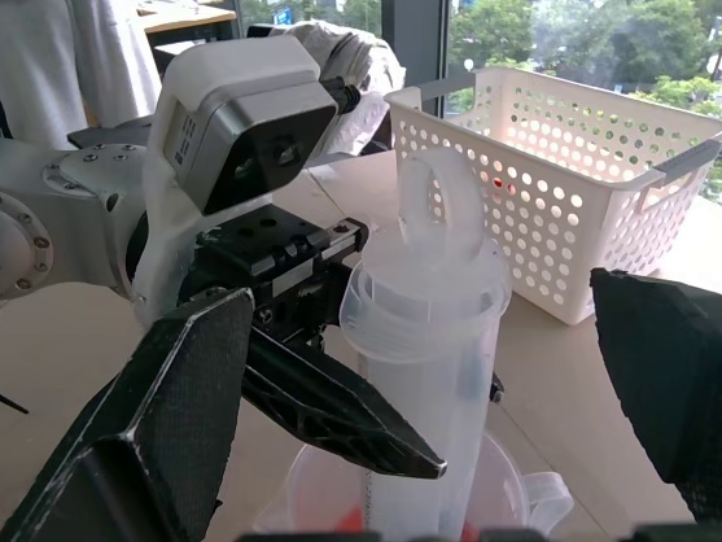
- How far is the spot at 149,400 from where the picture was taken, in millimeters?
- 64 mm
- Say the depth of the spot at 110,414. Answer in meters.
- 0.062 m
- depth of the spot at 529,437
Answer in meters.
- 0.345 m
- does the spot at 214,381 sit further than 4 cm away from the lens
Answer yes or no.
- Yes
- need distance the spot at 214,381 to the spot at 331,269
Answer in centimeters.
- 11.7 cm
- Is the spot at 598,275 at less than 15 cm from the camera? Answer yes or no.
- Yes
